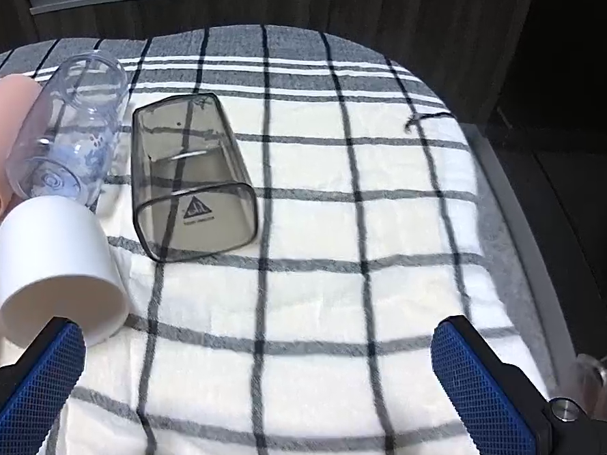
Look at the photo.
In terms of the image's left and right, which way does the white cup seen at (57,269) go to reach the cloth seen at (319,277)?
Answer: Right
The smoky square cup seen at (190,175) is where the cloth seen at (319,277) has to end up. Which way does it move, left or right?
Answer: Left
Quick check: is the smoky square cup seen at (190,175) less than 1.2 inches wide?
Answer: Nope
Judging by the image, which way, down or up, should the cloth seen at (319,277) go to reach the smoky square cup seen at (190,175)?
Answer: Up
